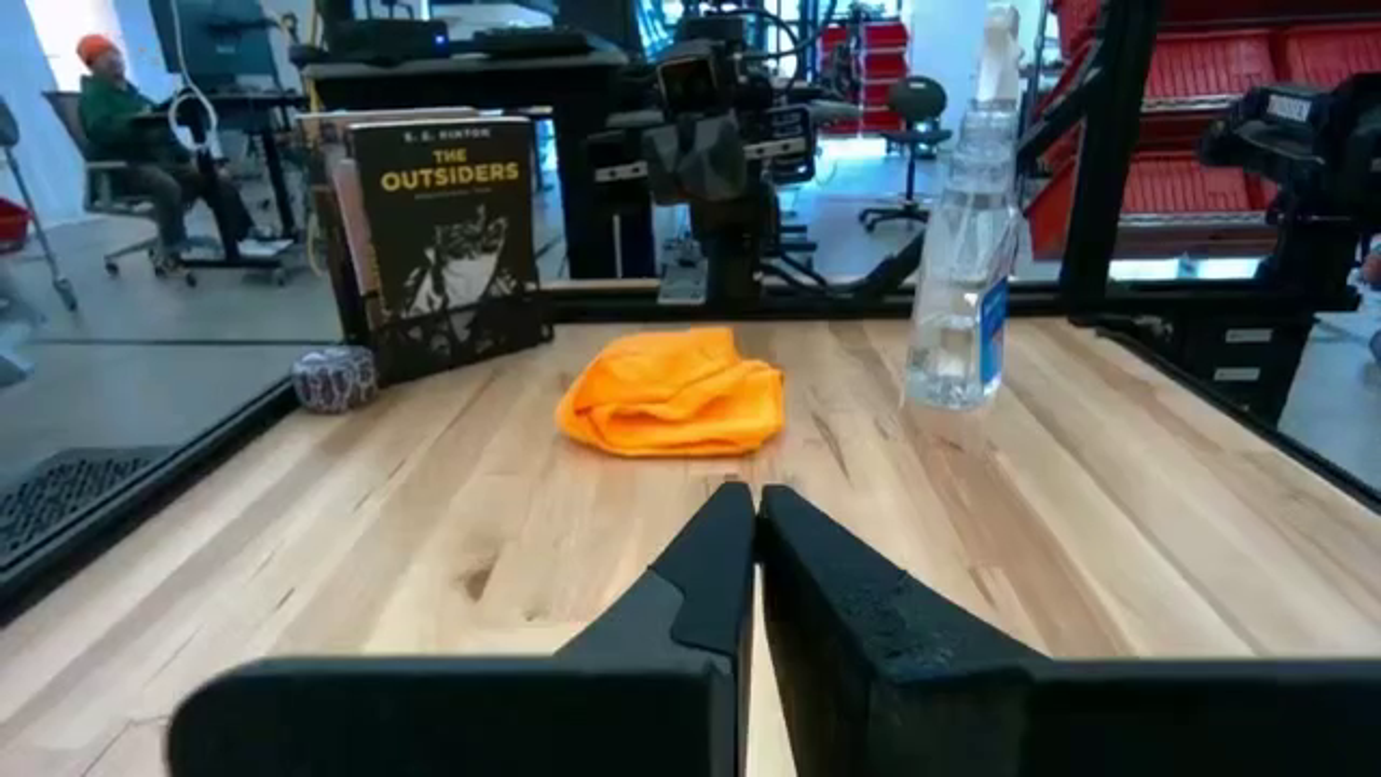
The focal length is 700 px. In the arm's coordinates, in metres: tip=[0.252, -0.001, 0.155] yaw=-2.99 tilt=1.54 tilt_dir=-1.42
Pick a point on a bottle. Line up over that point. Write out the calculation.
Bottle: at (963, 238)
Going straight down, the gripper lands: below the image
Offset right in the image ≈ 0.159 m
Offset up in the image ≈ 0.359 m
Image right, in the arm's axes = (cos(yaw), sin(yaw)) = (cos(-2.99), sin(-2.99)) = (-0.989, -0.151)
Image up, in the arm's axes = (-sin(yaw), cos(yaw)) = (0.151, -0.989)
Move = offset right × image right + offset up × image up = 0.159 × (-0.989, -0.151) + 0.359 × (0.151, -0.989) = (-0.103, -0.379) m
Goal = tip + move = (0.252, -0.001) + (-0.103, -0.379) = (0.149, -0.380) m
Length of the move = √((-0.103)² + (-0.379)²) = 0.393 m
Lined up before the move (within 0.02 m)? 0.393 ≥ 0.02, so no
